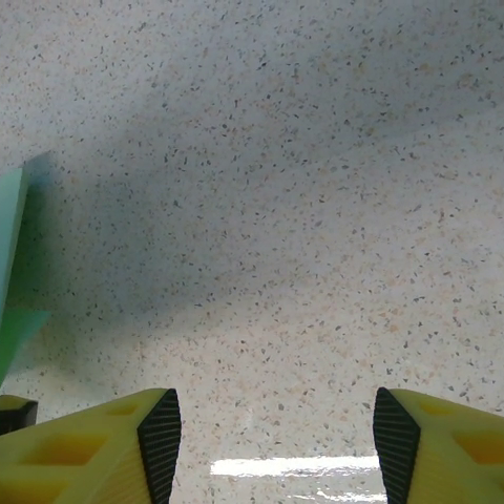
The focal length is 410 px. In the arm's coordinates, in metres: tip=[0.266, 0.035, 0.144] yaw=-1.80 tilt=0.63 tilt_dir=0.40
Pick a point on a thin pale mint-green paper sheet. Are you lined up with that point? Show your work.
Thin pale mint-green paper sheet: at (2, 204)
Where the gripper would land if lowered straight down: (378, 329)
Error right in the picture ≈ -0.272 m
Error up in the picture ≈ 0.084 m
Picture right, in the arm's axes = (cos(yaw), sin(yaw)) = (cos(-1.80), sin(-1.80)) = (-0.227, -0.974)
Picture up, in the arm's axes = (-sin(yaw), cos(yaw)) = (0.974, -0.227)
Move = error right * picture right + error up * picture up = -0.272 * (-0.227, -0.974) + 0.084 * (0.974, -0.227) = (0.144, 0.246) m
Goal = tip + move = (0.266, 0.035) + (0.144, 0.246) = (0.410, 0.281) m
Length of the move = sqrt(0.144^2 + 0.246^2) = 0.285 m
Lined up (within 0.02 m)? 0.285 >= 0.02, so no
